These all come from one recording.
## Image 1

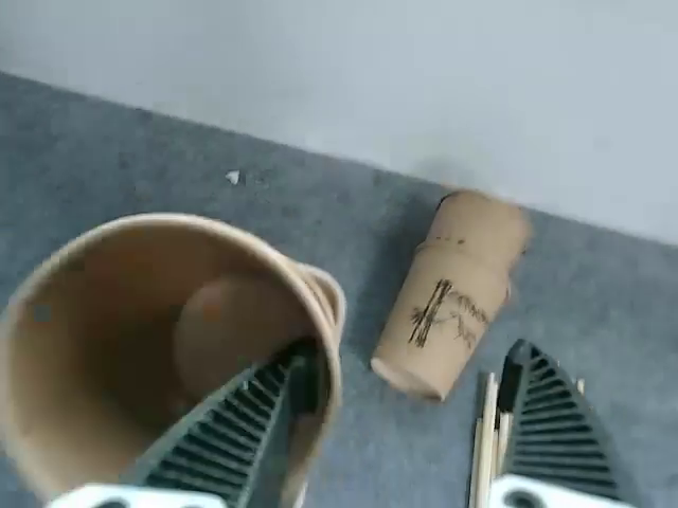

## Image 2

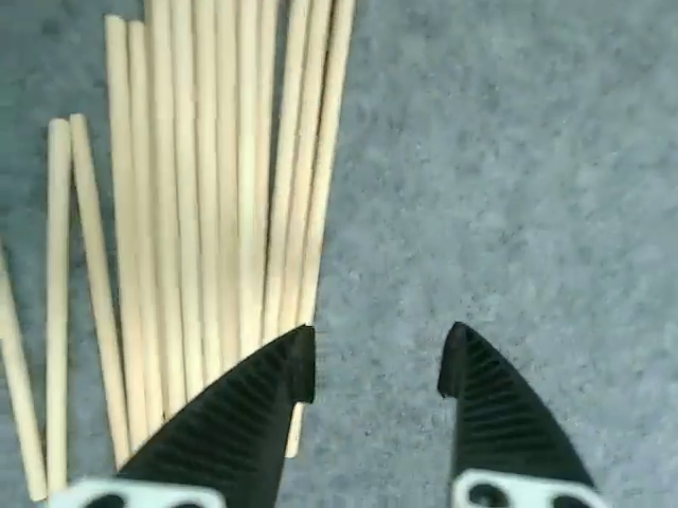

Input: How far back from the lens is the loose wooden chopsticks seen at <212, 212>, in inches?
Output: 6.3 inches
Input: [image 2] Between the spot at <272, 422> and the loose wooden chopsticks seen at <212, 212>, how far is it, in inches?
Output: 3.4 inches
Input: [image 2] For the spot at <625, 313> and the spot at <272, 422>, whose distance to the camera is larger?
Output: the spot at <625, 313>
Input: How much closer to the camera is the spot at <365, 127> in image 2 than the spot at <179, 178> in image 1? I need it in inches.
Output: 8.9 inches
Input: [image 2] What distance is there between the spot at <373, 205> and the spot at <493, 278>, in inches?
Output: 2.0 inches
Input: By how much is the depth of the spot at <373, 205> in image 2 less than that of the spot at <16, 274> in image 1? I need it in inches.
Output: 6.6 inches
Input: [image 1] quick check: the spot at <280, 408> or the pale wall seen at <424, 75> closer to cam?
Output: the spot at <280, 408>
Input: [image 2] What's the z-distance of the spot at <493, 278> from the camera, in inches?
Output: 6.8 inches
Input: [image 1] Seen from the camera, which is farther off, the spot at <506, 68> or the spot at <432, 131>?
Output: the spot at <432, 131>
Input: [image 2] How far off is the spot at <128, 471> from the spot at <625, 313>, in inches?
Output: 6.8 inches
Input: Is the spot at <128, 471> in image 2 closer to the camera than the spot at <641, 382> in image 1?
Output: yes
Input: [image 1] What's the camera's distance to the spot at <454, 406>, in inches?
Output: 12.9 inches
